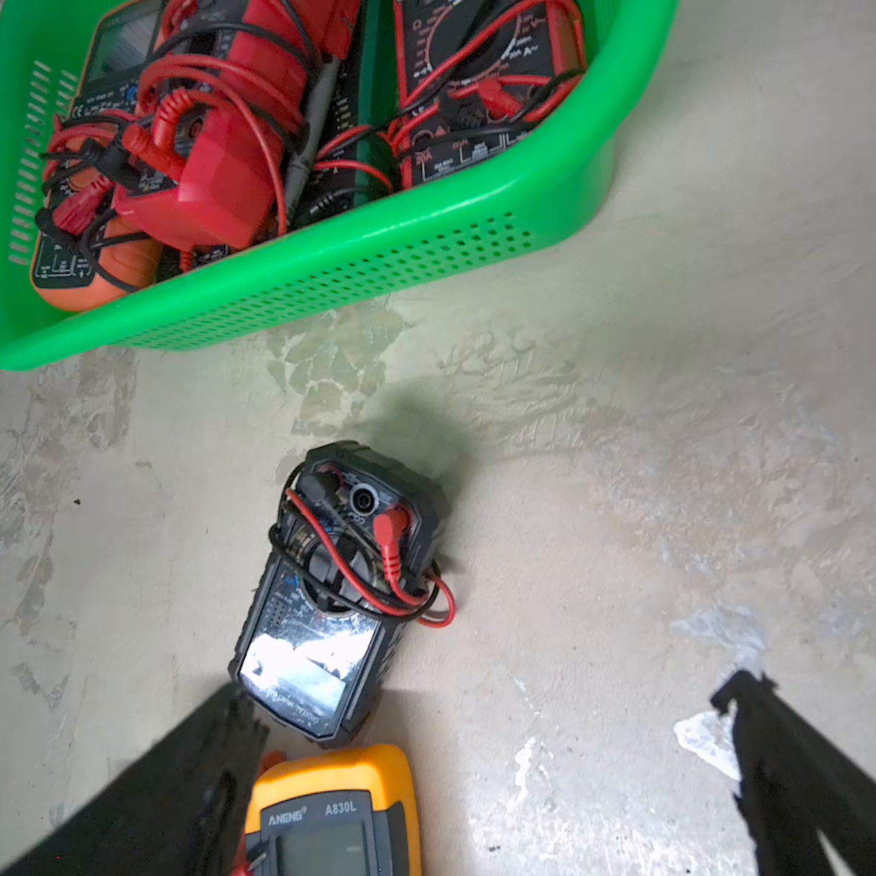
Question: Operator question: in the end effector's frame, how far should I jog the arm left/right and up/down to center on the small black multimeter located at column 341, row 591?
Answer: left: 6.7 centimeters / down: 6.6 centimeters

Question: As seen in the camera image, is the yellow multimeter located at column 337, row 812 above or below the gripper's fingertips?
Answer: below

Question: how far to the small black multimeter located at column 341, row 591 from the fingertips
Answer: 13.8 centimeters

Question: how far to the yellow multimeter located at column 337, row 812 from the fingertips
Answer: 16.2 centimeters

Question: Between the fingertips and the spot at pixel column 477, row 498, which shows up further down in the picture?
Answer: the fingertips

